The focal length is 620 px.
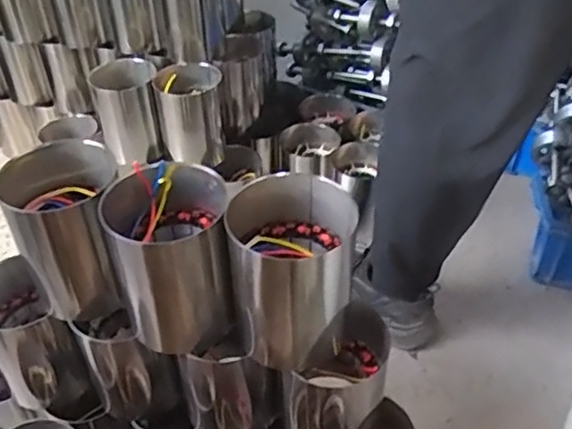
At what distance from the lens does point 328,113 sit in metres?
1.355

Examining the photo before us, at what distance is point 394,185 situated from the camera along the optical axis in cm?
84.4

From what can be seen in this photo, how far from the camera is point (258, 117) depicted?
51.14 inches

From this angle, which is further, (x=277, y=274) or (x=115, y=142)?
(x=115, y=142)

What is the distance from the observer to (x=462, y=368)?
39.29 inches

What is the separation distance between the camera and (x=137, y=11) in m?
1.138

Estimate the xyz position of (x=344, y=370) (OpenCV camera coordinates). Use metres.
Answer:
(0.066, 0.179, 0.718)

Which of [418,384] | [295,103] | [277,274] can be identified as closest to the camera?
[277,274]

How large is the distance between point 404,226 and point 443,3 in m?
0.305

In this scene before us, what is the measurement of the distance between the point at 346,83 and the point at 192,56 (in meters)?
0.365

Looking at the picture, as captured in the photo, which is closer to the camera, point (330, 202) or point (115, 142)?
point (330, 202)

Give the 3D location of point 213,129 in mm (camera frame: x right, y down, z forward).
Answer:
(-138, -162, 1188)

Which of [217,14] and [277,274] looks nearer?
[277,274]

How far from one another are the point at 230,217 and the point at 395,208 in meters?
0.318

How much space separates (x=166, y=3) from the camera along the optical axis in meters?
1.095

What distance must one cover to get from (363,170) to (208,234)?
0.710 metres

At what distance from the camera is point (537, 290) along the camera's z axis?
3.696 feet

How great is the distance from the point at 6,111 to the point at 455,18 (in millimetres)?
1075

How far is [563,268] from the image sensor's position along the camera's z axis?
42.61 inches

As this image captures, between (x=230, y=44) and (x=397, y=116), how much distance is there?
1.652ft

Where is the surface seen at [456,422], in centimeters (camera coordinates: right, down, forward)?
(25.2, 30.8, 93.1)

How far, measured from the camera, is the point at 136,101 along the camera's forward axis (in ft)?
3.622

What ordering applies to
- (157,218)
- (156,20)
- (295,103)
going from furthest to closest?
(295,103)
(156,20)
(157,218)
